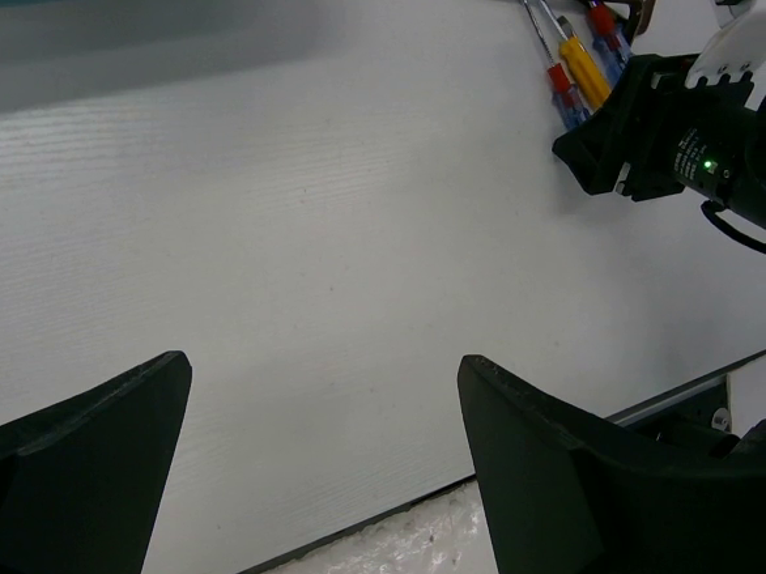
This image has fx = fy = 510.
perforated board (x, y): not in this picture
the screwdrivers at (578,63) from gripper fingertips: 0.418 m
